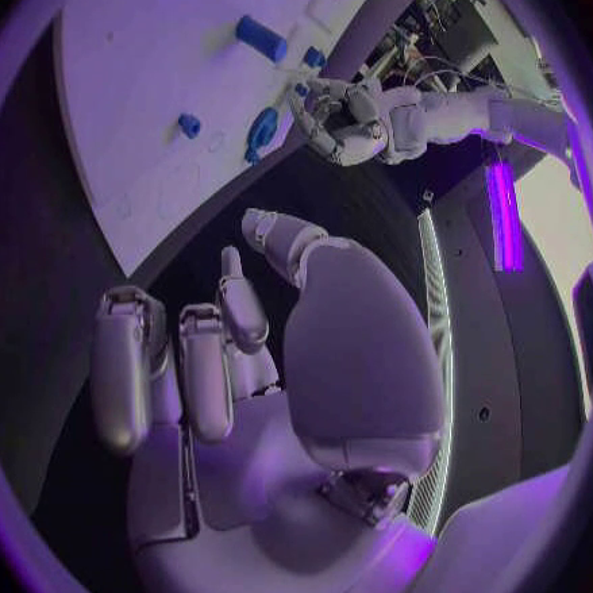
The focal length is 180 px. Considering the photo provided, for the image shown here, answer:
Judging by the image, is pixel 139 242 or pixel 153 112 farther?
pixel 139 242

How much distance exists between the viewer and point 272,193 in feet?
1.493

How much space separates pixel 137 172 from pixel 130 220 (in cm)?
4.3

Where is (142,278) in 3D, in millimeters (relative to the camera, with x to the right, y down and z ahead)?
(-224, -18, 205)

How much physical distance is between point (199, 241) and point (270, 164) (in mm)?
288

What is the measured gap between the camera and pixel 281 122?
0.928ft

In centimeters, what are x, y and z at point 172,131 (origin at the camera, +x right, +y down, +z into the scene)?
(-9.6, -10.4, 9.8)

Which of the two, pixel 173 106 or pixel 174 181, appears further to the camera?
pixel 174 181

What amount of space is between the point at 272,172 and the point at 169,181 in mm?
387

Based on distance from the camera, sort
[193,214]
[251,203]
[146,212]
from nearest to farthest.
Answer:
1. [146,212]
2. [193,214]
3. [251,203]

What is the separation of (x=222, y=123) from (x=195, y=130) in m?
0.068

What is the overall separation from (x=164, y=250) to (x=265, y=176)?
0.323m

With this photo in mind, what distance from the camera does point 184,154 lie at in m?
0.131

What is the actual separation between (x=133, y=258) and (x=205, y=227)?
0.181m

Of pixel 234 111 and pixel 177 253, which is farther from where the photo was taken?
pixel 177 253

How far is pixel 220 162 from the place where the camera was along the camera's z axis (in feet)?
0.678

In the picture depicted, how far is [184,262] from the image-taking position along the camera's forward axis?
11.02 inches

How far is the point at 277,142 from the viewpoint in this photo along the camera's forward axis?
0.353 m

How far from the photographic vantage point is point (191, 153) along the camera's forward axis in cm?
13.9

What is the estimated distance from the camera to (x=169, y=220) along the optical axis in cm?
18.2

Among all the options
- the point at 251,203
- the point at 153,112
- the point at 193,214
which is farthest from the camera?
the point at 251,203

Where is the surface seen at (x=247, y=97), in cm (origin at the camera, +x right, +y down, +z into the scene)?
(-5.2, -18.0, 15.2)

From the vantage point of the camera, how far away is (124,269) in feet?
0.469
